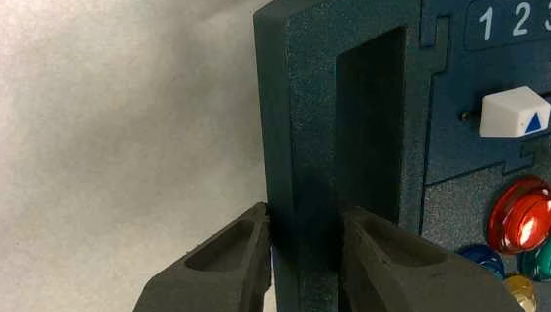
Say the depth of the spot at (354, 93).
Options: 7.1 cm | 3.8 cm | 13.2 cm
13.2 cm
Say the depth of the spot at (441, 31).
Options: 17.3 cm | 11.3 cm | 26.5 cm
11.3 cm
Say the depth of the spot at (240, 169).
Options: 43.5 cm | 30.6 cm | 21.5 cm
21.5 cm
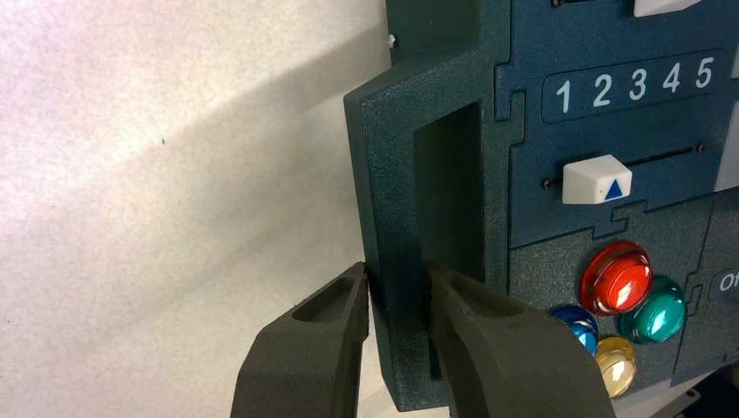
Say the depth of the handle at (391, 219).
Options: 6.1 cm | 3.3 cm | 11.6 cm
11.6 cm
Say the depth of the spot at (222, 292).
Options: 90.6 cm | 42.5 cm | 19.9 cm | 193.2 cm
19.9 cm
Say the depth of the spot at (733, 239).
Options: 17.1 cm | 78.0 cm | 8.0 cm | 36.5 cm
17.1 cm
